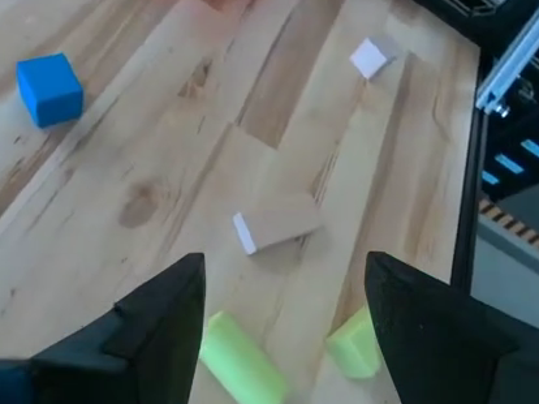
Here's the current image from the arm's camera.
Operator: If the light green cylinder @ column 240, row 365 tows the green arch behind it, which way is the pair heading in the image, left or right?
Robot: left
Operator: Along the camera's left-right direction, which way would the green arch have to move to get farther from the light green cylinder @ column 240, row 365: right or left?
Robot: right
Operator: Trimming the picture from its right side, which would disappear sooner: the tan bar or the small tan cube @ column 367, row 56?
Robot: the small tan cube
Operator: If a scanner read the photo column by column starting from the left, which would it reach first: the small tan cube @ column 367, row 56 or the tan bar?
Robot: the tan bar
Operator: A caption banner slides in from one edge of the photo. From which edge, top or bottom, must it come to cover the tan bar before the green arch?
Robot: top
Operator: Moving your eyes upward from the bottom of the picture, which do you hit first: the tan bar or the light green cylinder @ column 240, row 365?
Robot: the light green cylinder
